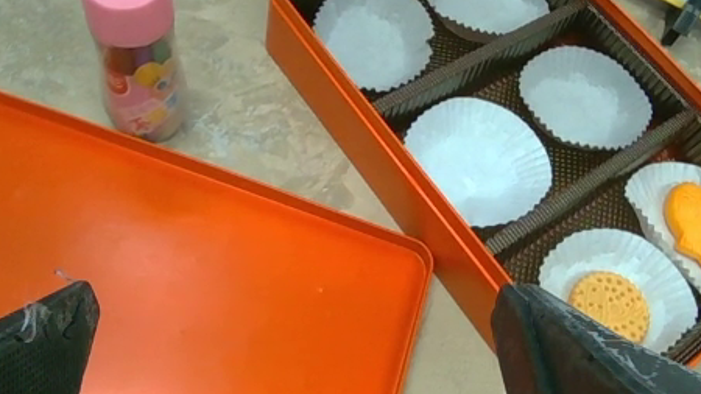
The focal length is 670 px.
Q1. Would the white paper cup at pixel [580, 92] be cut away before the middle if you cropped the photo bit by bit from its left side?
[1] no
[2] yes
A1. 1

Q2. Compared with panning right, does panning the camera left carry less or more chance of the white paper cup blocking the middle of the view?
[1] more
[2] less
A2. 2

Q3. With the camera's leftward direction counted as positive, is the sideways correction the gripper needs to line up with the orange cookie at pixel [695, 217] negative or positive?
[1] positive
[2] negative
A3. 2

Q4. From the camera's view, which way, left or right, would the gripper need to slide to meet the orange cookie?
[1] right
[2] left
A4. 1

